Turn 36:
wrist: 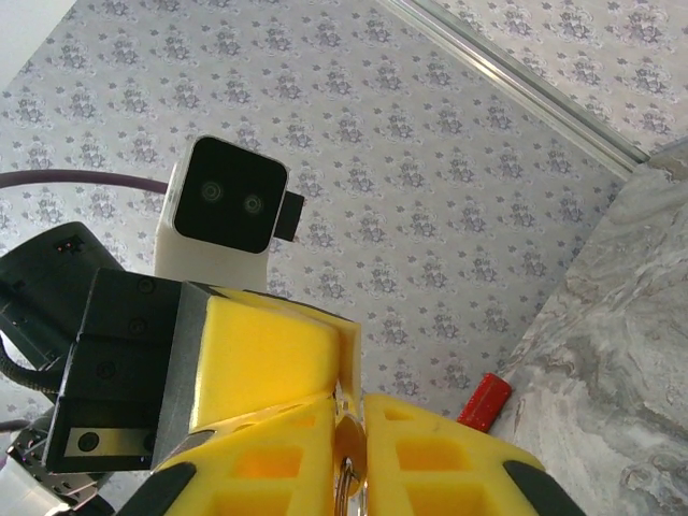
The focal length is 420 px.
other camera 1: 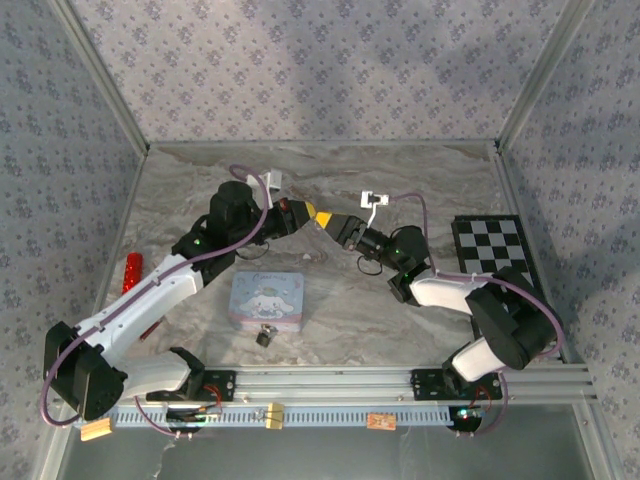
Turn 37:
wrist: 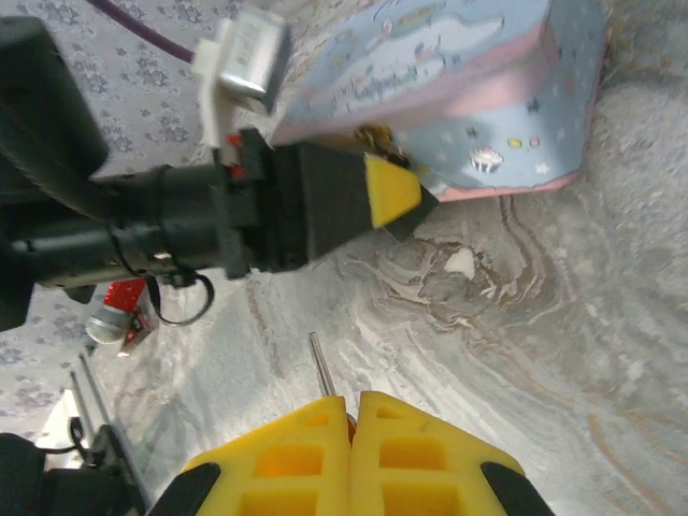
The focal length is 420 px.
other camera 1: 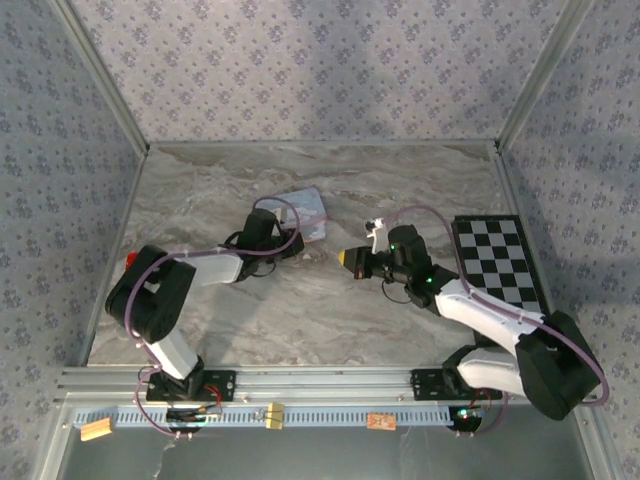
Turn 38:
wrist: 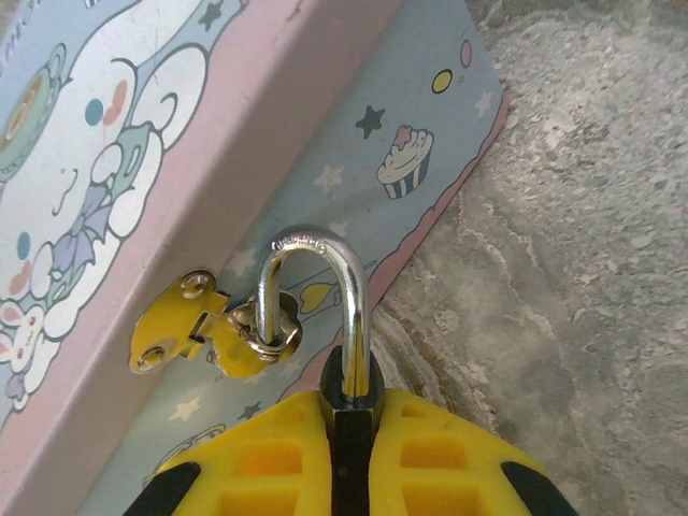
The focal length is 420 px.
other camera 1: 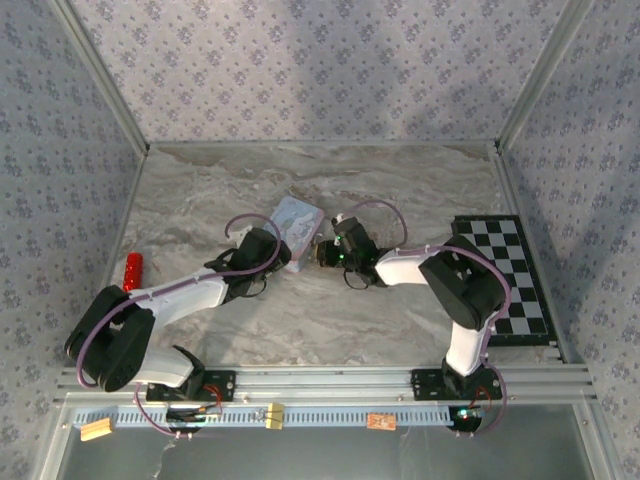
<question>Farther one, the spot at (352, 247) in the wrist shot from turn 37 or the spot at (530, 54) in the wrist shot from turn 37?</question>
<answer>the spot at (352, 247) in the wrist shot from turn 37</answer>
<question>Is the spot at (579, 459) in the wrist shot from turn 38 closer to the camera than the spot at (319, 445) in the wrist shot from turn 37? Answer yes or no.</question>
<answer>no</answer>
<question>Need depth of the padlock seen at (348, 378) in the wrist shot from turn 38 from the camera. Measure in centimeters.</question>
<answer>7.6 centimetres</answer>
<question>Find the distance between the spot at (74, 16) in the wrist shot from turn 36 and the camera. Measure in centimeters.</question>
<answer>71.2 centimetres</answer>
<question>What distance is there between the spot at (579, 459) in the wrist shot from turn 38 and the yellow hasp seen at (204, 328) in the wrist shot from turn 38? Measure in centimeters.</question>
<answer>8.5 centimetres</answer>
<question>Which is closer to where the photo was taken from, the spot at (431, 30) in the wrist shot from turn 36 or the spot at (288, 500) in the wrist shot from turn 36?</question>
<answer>the spot at (288, 500) in the wrist shot from turn 36</answer>
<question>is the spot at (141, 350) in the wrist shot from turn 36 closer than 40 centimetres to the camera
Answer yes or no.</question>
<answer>yes</answer>
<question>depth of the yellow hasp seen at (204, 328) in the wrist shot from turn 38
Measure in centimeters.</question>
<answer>7.8 centimetres</answer>
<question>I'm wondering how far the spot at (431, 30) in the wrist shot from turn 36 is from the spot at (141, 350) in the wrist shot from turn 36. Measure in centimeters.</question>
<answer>75.0 centimetres</answer>
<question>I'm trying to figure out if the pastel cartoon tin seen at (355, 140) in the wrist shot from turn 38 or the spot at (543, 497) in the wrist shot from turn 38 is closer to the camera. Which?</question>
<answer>the spot at (543, 497) in the wrist shot from turn 38</answer>
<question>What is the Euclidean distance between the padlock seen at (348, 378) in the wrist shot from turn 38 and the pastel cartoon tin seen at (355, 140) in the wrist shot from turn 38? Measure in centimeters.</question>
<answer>4.3 centimetres</answer>
